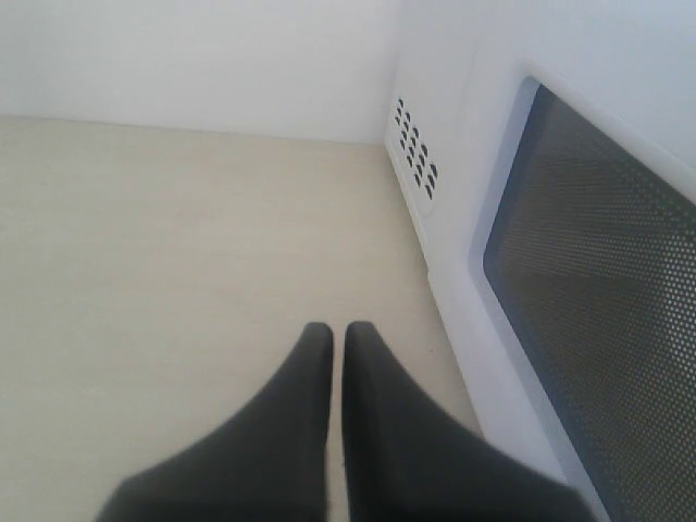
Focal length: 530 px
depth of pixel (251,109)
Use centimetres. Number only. 63.1
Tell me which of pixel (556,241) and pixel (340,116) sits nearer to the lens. pixel (556,241)
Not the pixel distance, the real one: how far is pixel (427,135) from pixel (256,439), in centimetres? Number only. 42.3
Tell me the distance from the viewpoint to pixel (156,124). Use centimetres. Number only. 63.2
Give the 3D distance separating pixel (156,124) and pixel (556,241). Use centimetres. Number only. 51.0
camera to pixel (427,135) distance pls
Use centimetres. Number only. 46.7
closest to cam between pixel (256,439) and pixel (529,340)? pixel (256,439)
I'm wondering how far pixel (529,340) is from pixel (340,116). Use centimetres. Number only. 42.7
